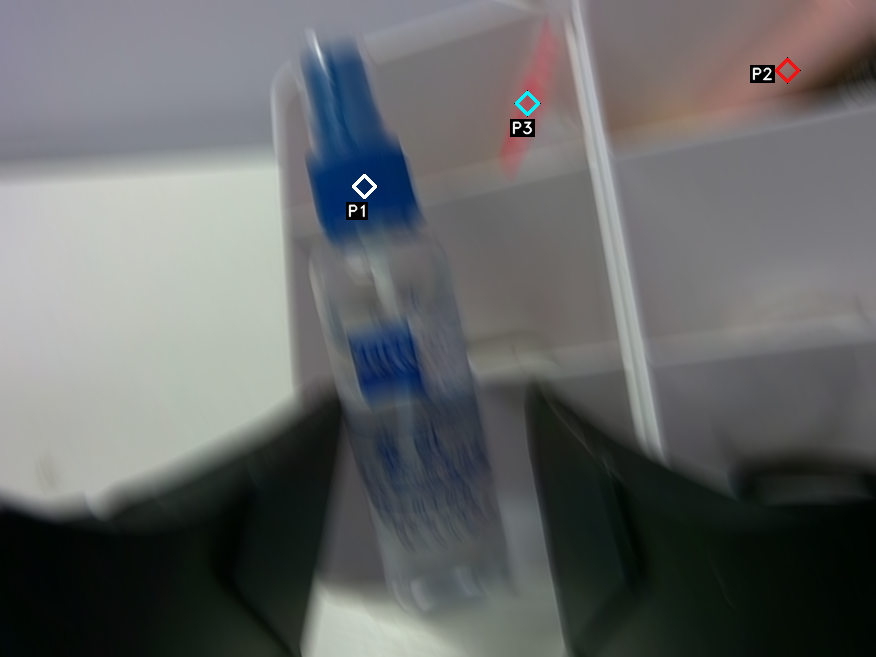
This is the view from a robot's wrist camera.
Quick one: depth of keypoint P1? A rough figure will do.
4 inches
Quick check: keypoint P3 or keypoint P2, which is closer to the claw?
Keypoint P3
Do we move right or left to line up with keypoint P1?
Left
